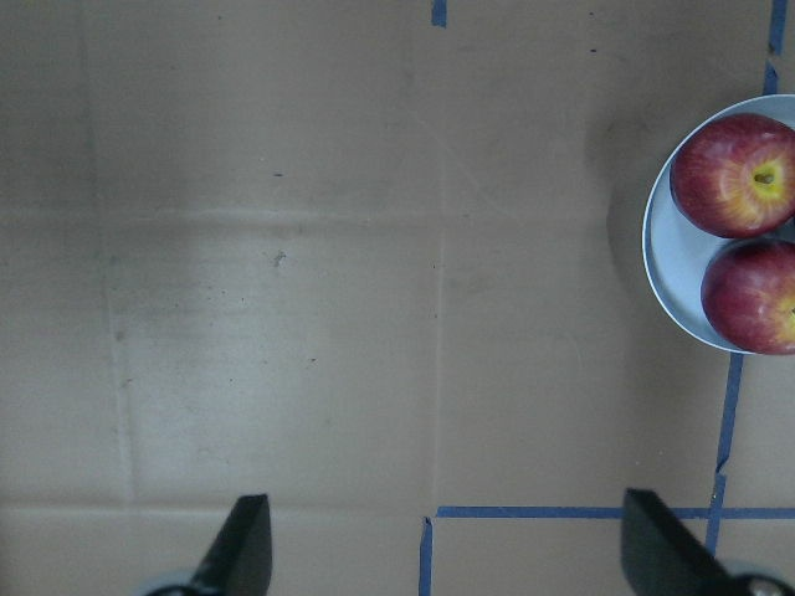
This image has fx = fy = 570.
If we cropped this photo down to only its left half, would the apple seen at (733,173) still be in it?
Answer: no
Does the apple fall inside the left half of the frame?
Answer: no
